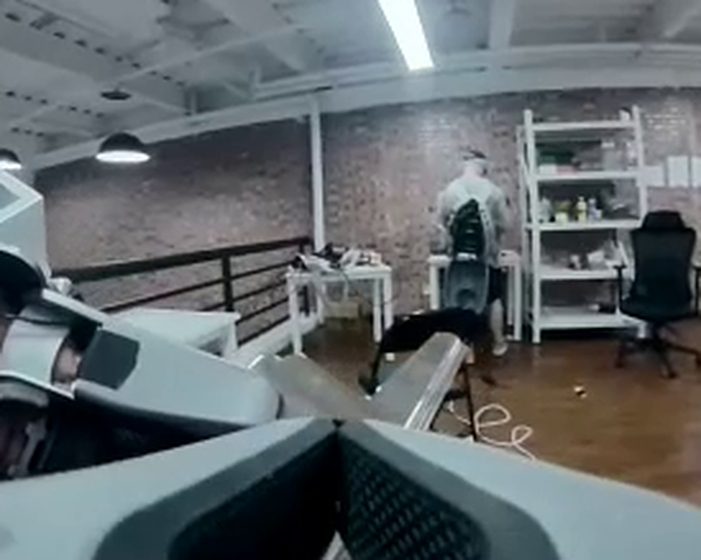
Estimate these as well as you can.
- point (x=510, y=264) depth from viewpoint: 3.29 m.
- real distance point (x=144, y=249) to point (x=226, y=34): 3.35 m.
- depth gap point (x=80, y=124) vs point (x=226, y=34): 1.75 m.
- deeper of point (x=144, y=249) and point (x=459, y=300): Point (x=144, y=249).
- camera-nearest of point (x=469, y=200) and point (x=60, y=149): Point (x=469, y=200).
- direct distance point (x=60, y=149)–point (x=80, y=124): 1.00 m.
